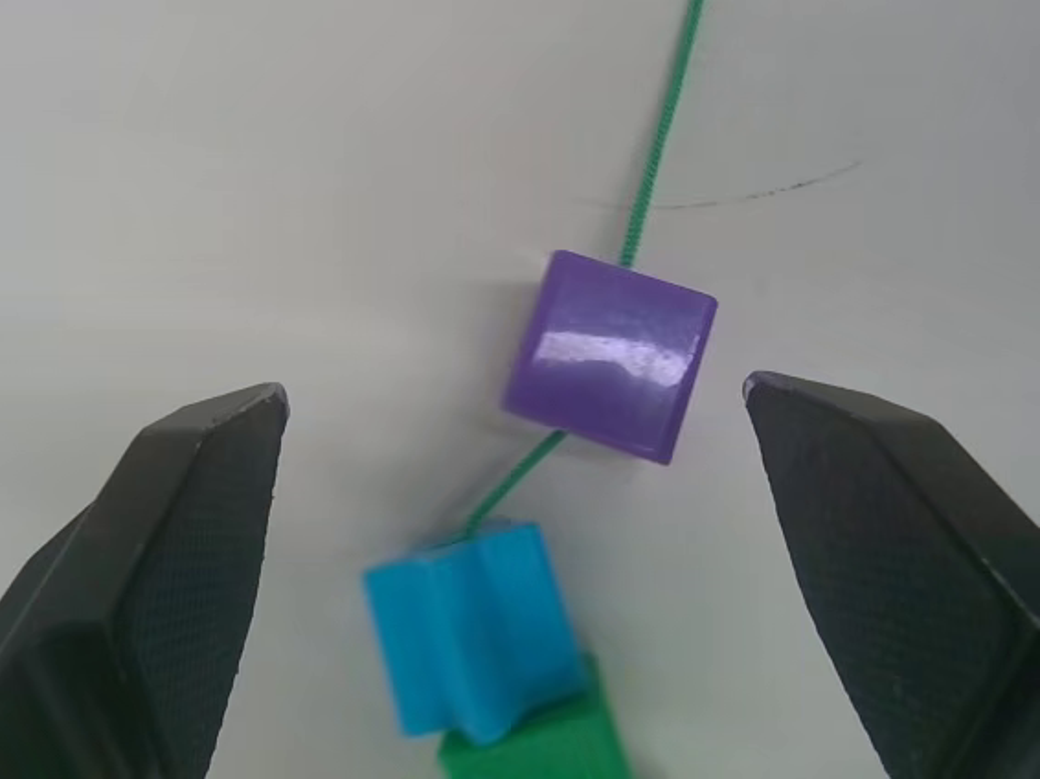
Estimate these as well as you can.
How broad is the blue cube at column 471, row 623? 3.4 centimetres
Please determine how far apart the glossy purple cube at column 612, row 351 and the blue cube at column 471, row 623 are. 5.4 centimetres
